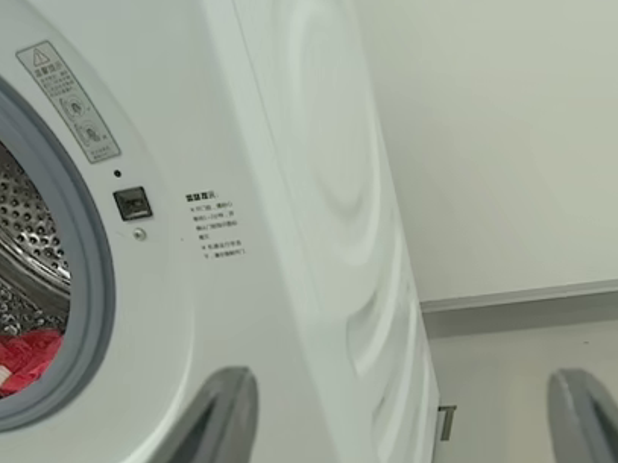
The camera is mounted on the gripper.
Taking 60 cm as the threshold, is the white panel at (617,35) beyond it from the camera? Reply YES or NO.
Answer:
YES.
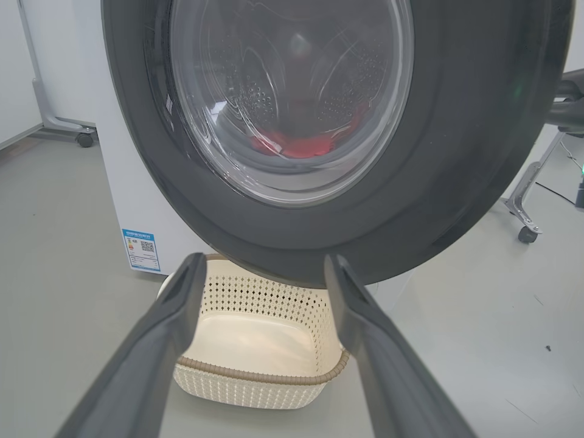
Taking 60 cm as the threshold, is pixel (471,298) beyond it from the camera? Reply YES or NO.
Answer:
YES.
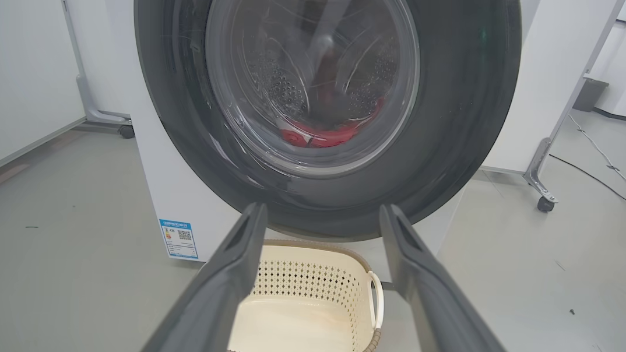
Taking 120 cm as the threshold, is the red clothes at (320,136) beyond it from the camera? Reply YES or NO.
Answer:
NO.
